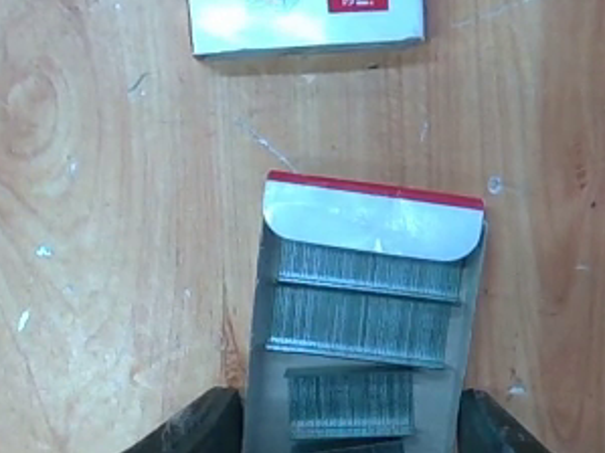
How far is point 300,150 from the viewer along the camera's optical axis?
0.15m

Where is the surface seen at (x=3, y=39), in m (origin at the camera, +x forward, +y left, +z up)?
(0.151, 0.053, 0.033)

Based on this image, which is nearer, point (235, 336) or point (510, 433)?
point (510, 433)

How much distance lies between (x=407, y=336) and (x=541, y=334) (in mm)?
27

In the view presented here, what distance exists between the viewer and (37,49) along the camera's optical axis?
0.15 meters

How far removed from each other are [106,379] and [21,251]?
0.03m

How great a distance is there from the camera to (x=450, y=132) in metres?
0.14

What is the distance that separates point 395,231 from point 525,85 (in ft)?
0.12

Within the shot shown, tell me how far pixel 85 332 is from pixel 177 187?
3.3 centimetres

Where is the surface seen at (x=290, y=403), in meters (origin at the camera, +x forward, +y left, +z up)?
(0.143, 0.002, -0.032)

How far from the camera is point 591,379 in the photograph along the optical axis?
14.6 centimetres

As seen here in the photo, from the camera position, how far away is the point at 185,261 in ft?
0.50

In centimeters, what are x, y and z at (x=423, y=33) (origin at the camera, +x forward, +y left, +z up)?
(13.4, -2.0, 3.2)

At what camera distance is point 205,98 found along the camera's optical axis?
14.8 centimetres

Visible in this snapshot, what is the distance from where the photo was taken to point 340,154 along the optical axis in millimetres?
147

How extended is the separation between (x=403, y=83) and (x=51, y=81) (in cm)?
6.4

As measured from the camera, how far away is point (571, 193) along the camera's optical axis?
0.14m

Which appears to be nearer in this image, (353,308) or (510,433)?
(510,433)

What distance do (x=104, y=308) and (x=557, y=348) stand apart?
0.09 m

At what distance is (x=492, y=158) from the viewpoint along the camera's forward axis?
144mm
